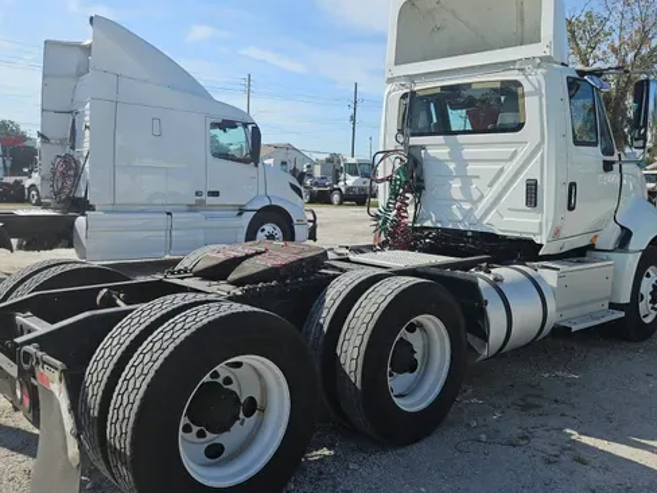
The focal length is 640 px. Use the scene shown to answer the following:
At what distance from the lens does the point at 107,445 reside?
277cm

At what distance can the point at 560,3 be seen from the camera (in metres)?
5.45

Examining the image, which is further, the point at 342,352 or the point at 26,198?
the point at 26,198

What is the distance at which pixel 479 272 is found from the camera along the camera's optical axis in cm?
512

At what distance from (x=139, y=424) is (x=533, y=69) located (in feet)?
14.9

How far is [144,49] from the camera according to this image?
10.2 metres

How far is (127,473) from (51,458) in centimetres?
32

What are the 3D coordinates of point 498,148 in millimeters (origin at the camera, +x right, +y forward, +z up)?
(1582, 5854, 907)

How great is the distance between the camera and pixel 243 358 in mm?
3081

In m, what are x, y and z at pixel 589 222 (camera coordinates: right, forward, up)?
(2.57, 6.20, 0.23)

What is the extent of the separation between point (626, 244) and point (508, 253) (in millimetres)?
1281

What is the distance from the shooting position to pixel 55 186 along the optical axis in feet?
34.5

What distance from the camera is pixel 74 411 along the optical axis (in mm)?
2799

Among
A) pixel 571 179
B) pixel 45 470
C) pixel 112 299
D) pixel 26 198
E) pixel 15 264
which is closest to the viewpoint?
pixel 45 470

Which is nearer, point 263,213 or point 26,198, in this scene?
point 263,213

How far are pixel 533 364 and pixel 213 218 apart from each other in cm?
668

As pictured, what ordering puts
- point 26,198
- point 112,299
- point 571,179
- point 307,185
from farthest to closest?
point 307,185, point 26,198, point 571,179, point 112,299

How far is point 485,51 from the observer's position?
19.5 feet

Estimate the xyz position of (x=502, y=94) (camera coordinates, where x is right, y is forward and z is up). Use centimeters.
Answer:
(161, 582, 140)

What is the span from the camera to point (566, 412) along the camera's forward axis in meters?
4.59

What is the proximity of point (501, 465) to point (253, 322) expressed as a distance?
1.77m

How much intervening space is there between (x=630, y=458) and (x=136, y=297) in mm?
3285

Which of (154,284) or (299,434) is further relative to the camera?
(154,284)
